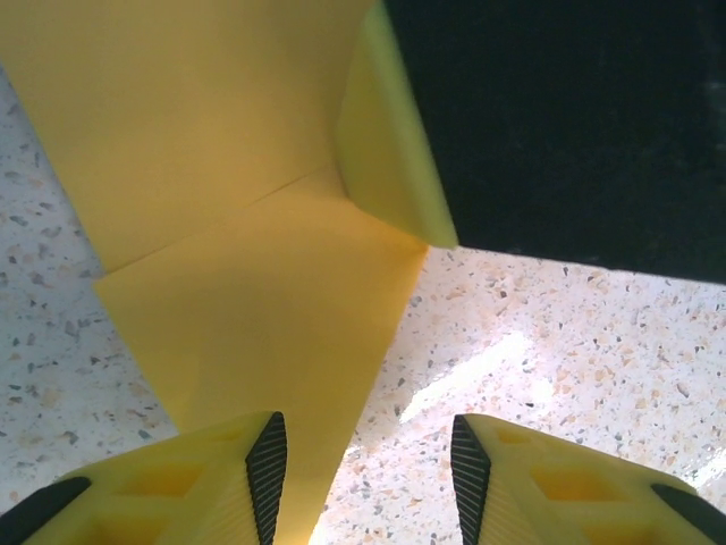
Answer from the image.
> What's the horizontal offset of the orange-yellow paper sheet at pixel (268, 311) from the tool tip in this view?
It's 1.1 in left.
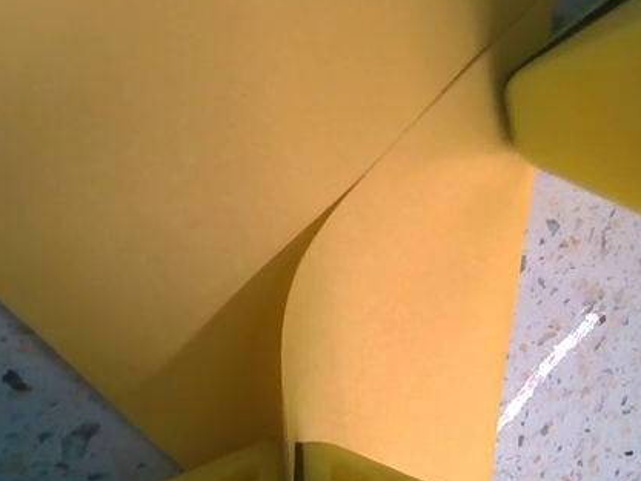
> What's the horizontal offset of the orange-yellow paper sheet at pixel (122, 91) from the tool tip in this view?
It's 0.9 in left.
